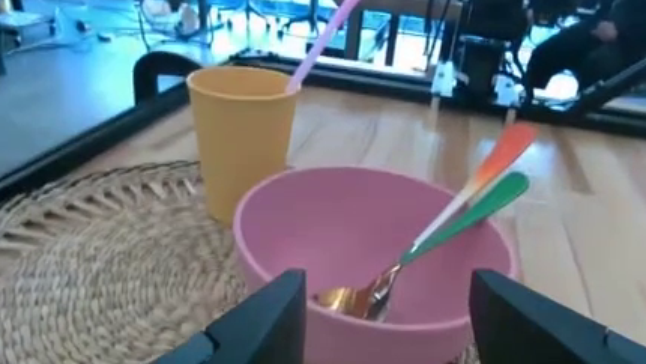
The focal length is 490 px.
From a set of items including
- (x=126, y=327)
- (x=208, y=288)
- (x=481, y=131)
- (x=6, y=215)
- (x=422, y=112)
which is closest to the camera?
(x=126, y=327)

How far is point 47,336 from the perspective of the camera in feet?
0.89

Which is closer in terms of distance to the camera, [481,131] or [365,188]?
[365,188]

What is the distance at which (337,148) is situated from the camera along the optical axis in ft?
1.79

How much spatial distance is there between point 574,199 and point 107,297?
42.7 centimetres

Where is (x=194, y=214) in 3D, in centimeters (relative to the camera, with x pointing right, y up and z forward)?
(-10.3, -2.6, 39.8)

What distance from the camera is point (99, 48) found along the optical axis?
4.19 metres

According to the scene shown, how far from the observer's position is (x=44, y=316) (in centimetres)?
28.4

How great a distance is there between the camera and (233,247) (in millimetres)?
358

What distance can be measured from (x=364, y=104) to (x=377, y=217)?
1.287 feet

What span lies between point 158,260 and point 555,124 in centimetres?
57.8

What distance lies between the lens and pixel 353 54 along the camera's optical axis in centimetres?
215.2

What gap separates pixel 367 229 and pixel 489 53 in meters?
0.45

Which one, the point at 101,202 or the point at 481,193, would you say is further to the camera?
the point at 101,202

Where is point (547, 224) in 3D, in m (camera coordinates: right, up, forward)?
(0.204, -0.039, 0.428)

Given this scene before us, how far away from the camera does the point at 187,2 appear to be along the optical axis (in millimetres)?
4286

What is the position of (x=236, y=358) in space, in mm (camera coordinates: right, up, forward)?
(-12, -24, 65)

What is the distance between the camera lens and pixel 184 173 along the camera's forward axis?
0.46 metres

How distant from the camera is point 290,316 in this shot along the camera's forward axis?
0.282 feet

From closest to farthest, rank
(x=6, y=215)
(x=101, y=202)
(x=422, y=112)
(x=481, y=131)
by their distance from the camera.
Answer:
1. (x=6, y=215)
2. (x=101, y=202)
3. (x=481, y=131)
4. (x=422, y=112)

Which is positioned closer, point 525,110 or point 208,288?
point 208,288

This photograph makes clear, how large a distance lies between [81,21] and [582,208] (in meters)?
4.81

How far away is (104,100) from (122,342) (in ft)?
10.46
